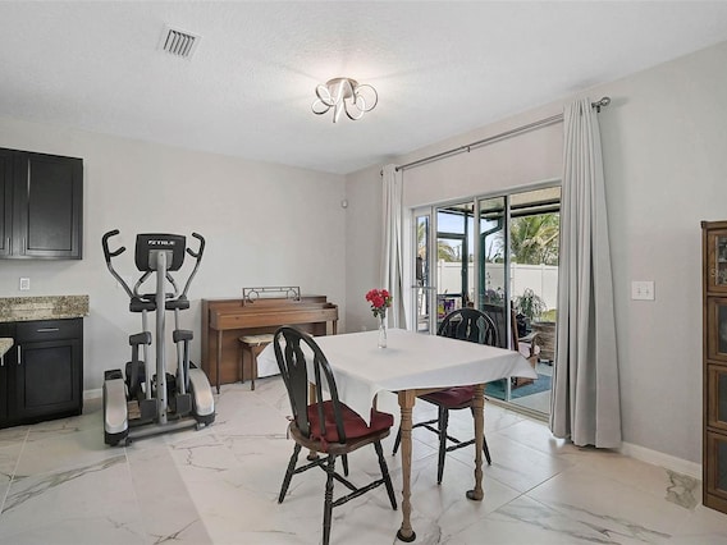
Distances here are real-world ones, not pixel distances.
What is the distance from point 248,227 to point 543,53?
11.5ft

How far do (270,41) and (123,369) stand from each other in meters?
3.45

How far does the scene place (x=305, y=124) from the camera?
3686mm

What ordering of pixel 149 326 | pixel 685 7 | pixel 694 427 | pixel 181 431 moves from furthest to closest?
pixel 149 326 → pixel 181 431 → pixel 694 427 → pixel 685 7

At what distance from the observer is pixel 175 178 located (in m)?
4.25

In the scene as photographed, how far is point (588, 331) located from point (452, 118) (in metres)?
2.12

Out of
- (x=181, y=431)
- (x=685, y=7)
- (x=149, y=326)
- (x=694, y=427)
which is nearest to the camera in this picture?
(x=685, y=7)

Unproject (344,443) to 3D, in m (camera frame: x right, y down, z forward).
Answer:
(-0.09, 0.81, 1.84)

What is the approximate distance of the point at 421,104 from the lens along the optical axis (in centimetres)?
328

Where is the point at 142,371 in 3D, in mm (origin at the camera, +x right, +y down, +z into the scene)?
(-1888, 846, 3253)

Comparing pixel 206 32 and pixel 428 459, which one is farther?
pixel 428 459

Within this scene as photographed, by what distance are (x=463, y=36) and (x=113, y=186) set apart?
3.55 metres

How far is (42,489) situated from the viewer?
220 cm

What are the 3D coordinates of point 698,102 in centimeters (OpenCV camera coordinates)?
(208, -105, 252)

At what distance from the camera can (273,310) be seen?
4408 mm

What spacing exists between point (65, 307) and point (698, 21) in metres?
5.20

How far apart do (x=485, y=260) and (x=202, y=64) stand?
2923mm

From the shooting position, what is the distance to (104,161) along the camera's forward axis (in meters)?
3.84

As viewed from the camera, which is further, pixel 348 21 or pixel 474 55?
pixel 474 55

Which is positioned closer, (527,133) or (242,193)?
(527,133)

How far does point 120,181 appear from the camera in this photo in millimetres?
3928

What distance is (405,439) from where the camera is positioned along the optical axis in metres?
1.91

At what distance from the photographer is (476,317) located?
295 centimetres
